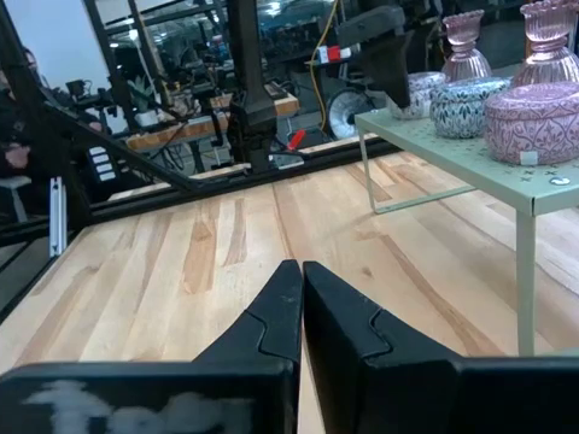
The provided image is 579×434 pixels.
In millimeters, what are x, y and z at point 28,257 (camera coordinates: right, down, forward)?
(-457, 71, 661)

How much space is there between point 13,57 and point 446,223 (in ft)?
2.340

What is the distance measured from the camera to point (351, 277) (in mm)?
418

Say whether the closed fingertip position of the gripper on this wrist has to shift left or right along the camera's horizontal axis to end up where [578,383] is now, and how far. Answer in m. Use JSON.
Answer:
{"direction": "right", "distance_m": 0.020}

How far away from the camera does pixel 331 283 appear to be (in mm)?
89

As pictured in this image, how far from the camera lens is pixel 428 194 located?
1.848ft

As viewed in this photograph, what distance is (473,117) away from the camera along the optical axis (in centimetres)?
31.3

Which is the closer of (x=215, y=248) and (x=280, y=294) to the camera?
(x=280, y=294)

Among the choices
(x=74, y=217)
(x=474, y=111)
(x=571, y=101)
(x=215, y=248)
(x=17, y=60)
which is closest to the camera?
(x=571, y=101)

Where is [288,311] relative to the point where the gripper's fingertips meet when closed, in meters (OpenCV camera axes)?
(-0.006, 0.000, -0.035)

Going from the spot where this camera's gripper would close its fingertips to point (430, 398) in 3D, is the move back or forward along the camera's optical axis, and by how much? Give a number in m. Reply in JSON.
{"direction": "back", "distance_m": 0.069}

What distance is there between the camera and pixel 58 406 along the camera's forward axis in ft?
0.108

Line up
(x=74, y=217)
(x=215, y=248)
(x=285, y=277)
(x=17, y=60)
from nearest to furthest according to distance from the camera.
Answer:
(x=285, y=277) < (x=215, y=248) < (x=17, y=60) < (x=74, y=217)

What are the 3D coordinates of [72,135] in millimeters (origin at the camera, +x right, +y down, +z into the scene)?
(-398, -149, 699)

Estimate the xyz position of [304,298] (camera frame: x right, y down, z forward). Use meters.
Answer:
(0.003, 0.018, 0.089)

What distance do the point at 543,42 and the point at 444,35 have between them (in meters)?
0.178

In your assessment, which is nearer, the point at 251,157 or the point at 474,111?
the point at 474,111

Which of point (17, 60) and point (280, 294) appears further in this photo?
point (17, 60)

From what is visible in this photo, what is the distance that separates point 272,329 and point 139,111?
90.34 inches

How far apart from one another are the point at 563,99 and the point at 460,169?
0.235 feet

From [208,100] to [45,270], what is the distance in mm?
1490

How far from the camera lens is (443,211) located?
50.9cm

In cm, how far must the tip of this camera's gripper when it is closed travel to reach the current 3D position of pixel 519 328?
22.3

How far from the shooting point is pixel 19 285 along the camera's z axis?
0.562m

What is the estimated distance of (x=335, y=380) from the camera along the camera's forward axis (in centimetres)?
7.4

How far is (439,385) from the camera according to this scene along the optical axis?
0.039 meters
